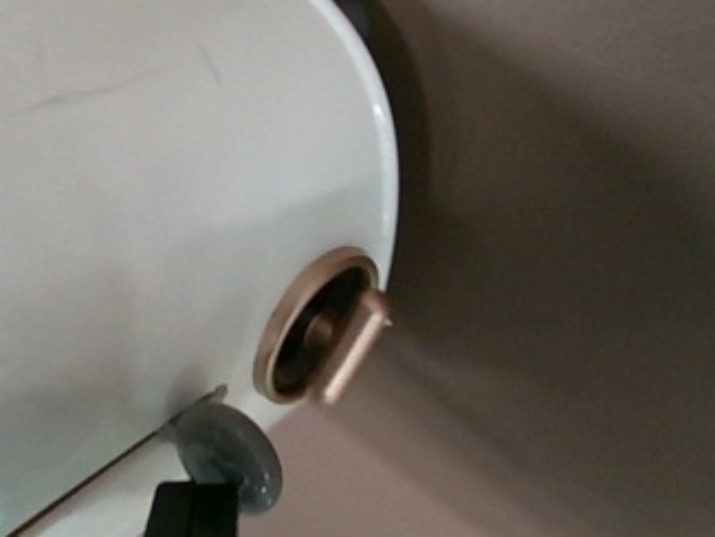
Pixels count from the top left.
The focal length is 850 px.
How far is the brass-coloured round dial near (322, 331) from pixel (267, 353)?
=> 17 millimetres
Looking at this photo, is the small pale grey toaster button near (238, 461) farther from the camera than the brass-coloured round dial near (322, 331)?
a) Yes
b) No
=> b
For this image, determine the depth of pixel (95, 130).
a) 143 millimetres
b) 66 millimetres
=> a
Pixel (267, 353) is how far from the camera?
a) 182 millimetres
b) 107 millimetres
=> a
Tell which is farther away: pixel (687, 245) or pixel (498, 298).
a) pixel (687, 245)
b) pixel (498, 298)
=> b
Find the distance between pixel (364, 113) and the camera.
a) 107 millimetres
b) 183 millimetres
=> b
How far is pixel (553, 331) located from the small pale grey toaster button near (238, 461)?
a) 11 millimetres
b) 22 millimetres
c) 44 millimetres
d) 89 millimetres
=> d
